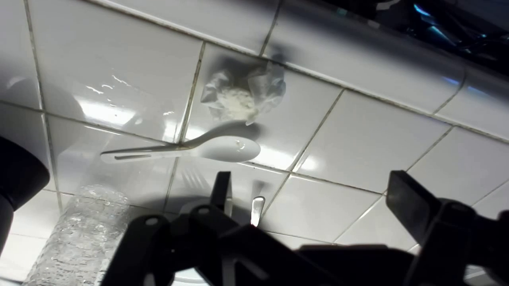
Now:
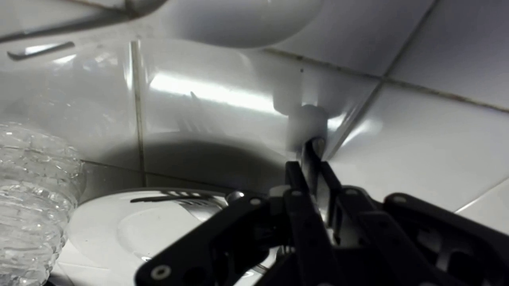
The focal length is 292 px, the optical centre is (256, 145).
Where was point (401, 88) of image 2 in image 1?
[298, 176]
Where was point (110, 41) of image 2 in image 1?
[168, 155]
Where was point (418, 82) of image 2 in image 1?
[305, 174]
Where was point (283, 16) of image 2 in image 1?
[246, 153]
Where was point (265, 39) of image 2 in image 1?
[238, 160]
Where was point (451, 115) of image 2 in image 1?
[323, 187]
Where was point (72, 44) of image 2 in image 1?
[150, 155]
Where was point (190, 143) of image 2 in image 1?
[195, 196]
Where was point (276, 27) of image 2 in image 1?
[243, 156]
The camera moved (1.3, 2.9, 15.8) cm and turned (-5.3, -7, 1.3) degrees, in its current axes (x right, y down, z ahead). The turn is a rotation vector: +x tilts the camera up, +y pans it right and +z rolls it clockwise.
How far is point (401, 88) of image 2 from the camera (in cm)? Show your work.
In image 1: (298, 176)
Lens distortion: small
With the camera's turn undone = (298, 176) rotated by (5.3, 7, -1.3) degrees = (335, 148)
Shift in x = 335 − 401 = -66 px
Pixels from centre = 335 − 256 = 79 px
Depth = (focal length × move right − pixels from centre × move ahead) ÷ shift = (292 × 1.3 − 79 × 15.8) ÷ (-66) = (379.6 − 1248.2) ÷ (-66) = -868.6 ÷ (-66) = 13.2 cm
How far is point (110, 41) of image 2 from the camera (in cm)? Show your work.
In image 1: (168, 155)
Lens distortion: small
With the camera's turn undone = (168, 155) rotated by (5.3, 7, -1.3) degrees = (206, 130)
Shift in x = 206 − 110 = 96 px
Pixels from centre = 206 − 256 = -50 px
Depth = (focal length × move right − pixels from centre × move ahead) ÷ shift = (292 × 1.3 − (-50) × 15.8) ÷ 96 = (379.6 − (-790)) ÷ 96 = 1169.6 ÷ 96 = 12.2 cm
